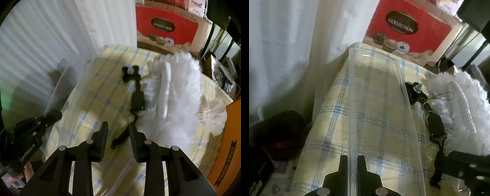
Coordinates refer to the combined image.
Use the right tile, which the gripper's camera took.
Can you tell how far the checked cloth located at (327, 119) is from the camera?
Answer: approximately 16.8cm
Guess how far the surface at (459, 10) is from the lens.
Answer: approximately 58.5cm
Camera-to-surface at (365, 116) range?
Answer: approximately 18.5cm
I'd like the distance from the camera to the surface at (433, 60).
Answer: approximately 69.2cm
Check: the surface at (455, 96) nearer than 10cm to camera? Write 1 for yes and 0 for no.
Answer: 0
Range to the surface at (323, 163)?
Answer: approximately 13.5cm
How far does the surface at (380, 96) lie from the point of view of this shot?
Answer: approximately 21.3cm
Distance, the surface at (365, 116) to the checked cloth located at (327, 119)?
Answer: approximately 4.4cm
